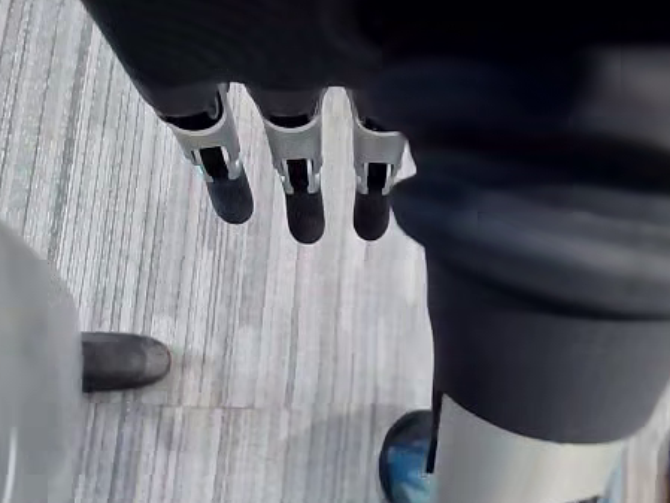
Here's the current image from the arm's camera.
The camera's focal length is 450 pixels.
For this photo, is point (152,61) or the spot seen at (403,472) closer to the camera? point (152,61)
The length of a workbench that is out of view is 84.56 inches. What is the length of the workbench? 84.56 inches
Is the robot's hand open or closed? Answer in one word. Open
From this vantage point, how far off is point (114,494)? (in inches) ~20.2 inches
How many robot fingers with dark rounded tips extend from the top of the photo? Three fingers
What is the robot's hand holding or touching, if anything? The robot's hand doesn't appear to be holding or touching anything.
